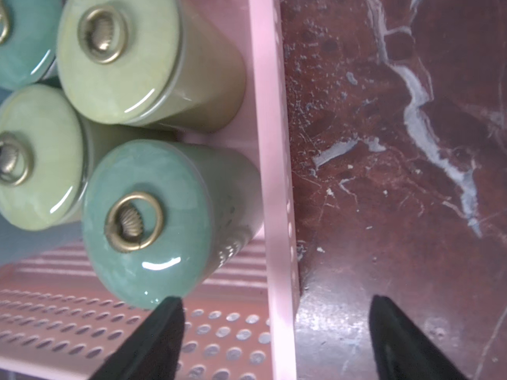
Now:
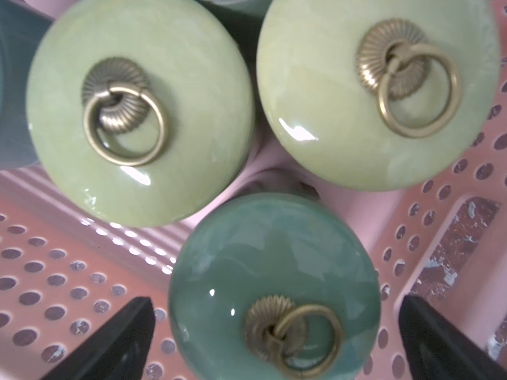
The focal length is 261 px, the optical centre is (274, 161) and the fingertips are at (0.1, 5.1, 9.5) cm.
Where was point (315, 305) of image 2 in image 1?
[135, 197]
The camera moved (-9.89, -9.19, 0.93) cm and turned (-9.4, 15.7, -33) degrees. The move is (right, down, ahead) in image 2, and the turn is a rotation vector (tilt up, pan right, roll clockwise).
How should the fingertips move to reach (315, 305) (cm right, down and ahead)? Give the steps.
Match in image 1: (135, 197)
Lens distortion: small
With the camera's turn undone = (135, 197) rotated by (9.4, -15.7, 33) degrees = (41, 35)
Disparity in x = 41 - 315 = -274 px
Pixels from centre = 41 - 274 = -233 px
Depth = (focal length · move right - pixels from centre · move ahead) / disparity = (261 · (-9.89) - (-233) · 0.93) / (-274) = (-2581.29 - (-216.69)) / (-274) = -2364.6 / (-274) = 8.6 cm
Right of the camera ≈ 1.3 cm
Down from the camera ≈ 4.5 cm
From the fingertips = (right, down, depth) - fingertips = (1.3, 4.5, 8.6) - (0.1, 5.1, 9.5) = (1.2, -0.6, -0.9) cm
Would the fingertips close on that exact spot? yes
